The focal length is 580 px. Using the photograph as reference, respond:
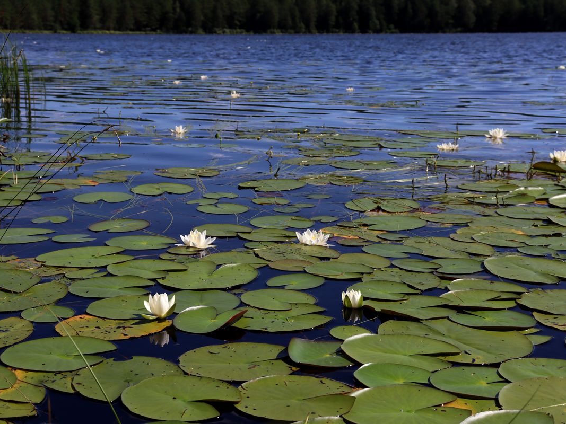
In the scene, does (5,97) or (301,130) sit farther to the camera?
(5,97)

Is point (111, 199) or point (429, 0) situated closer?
point (111, 199)

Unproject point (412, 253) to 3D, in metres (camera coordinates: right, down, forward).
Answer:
(0.64, 0.20, 2.87)

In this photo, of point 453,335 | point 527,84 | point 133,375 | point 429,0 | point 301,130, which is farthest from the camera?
point 429,0

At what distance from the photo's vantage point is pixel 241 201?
12.3 ft

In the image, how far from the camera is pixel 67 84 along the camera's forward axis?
39.8 feet

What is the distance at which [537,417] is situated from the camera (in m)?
1.48

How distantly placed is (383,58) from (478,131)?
17.8 meters

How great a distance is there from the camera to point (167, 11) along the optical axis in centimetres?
6132

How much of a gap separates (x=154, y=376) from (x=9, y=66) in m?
9.81

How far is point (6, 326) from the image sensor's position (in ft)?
6.59

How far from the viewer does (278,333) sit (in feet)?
6.72

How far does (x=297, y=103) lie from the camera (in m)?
9.51

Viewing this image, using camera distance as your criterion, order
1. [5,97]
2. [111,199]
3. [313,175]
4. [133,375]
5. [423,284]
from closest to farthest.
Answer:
[133,375], [423,284], [111,199], [313,175], [5,97]

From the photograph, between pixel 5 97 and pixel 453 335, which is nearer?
pixel 453 335

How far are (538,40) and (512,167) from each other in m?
43.1

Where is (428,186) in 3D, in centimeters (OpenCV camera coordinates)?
(105, -19, 421)

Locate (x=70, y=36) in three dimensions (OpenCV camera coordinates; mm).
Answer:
(-18393, -15243, 50100)

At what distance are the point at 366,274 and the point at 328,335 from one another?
581 mm

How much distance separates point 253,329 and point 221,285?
399 millimetres

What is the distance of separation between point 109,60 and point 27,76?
14.6 m

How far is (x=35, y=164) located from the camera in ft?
15.6

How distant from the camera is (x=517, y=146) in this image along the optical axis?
19.3ft
